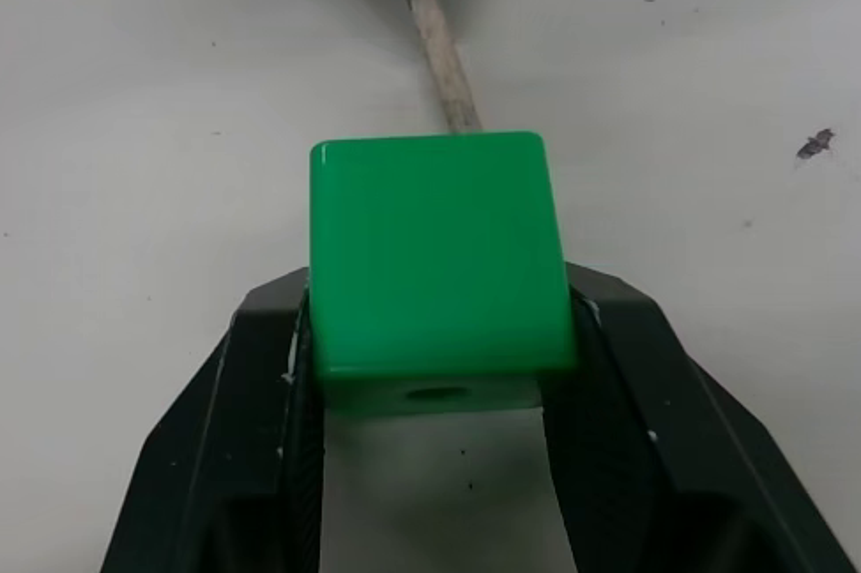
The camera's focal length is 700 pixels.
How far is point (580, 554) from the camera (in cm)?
7.6
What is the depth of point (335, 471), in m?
0.093
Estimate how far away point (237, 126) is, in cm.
11.5
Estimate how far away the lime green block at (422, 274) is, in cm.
7.5
